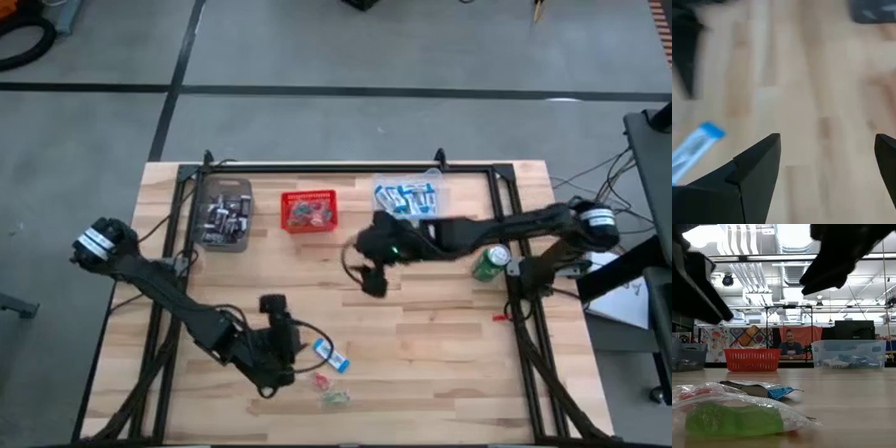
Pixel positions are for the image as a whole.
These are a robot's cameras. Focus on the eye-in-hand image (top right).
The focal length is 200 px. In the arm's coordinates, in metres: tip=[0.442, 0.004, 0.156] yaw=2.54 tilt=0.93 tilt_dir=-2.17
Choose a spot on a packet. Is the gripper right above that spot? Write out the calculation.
Packet: pixel (685, 152)
Spot straight below the gripper: (824, 196)
Offset right in the image ≈ -0.174 m
Offset up in the image ≈ 0.048 m
Image right, in the arm's axes = (cos(yaw), sin(yaw)) = (cos(2.54), sin(2.54)) = (-0.824, 0.566)
Image up, in the arm's axes = (-sin(yaw), cos(yaw)) = (-0.566, -0.824)
Move = offset right · image right + offset up · image up = -0.174 · (-0.824, 0.566) + 0.048 · (-0.566, -0.824) = (0.116, -0.138) m
Goal = tip + move = (0.442, 0.004) + (0.116, -0.138) = (0.558, -0.134) m
Distance to move = √(0.116² + (-0.138)²) = 0.180 m
Lined up (within 0.02 m)? 0.180 ≥ 0.02, so no
